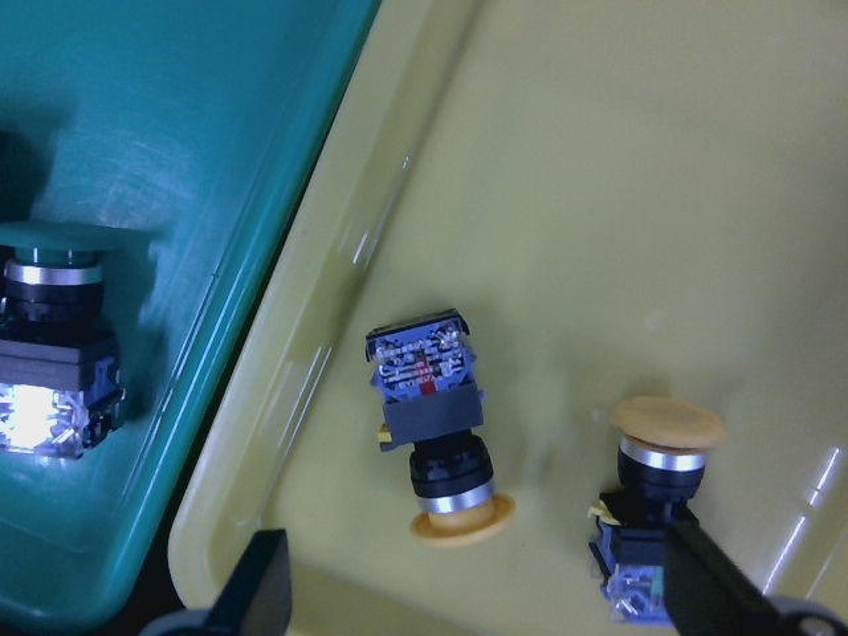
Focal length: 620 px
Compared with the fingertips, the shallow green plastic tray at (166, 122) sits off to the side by 10.6 cm to the left.
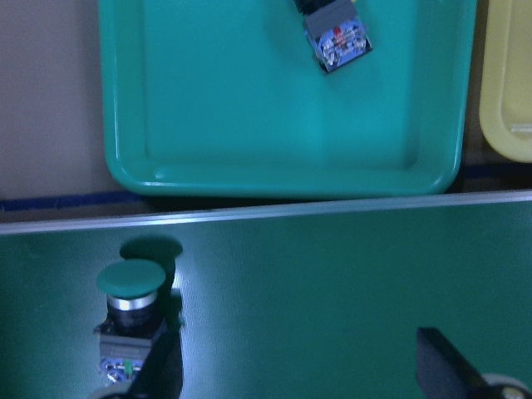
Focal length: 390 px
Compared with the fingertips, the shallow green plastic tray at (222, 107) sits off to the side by 4.6 cm to the left.
